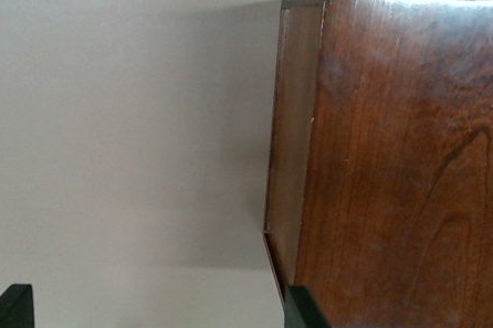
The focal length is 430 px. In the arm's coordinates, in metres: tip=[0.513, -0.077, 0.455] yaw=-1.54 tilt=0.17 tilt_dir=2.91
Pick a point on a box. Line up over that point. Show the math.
Box: pixel (404, 164)
Spot straight below the gripper: (192, 109)
Gap right in the image: about 0.205 m
Gap up in the image: about -0.019 m
Image right, in the arm's axes = (cos(yaw), sin(yaw)) = (cos(-1.54), sin(-1.54)) = (0.031, -1.000)
Image up, in the arm's axes = (-sin(yaw), cos(yaw)) = (1.000, 0.031)
Move = gap right * image right + gap up * image up = 0.205 * (0.031, -1.000) + (-0.019) * (1.000, 0.031) = (-0.013, -0.206) m
Target = tip + move = (0.513, -0.077) + (-0.013, -0.206) = (0.500, -0.283) m
Length of the move = sqrt((-0.013)^2 + (-0.206)^2) = 0.206 m
Already lined up (within 0.02 m)? 0.206 >= 0.02, so no
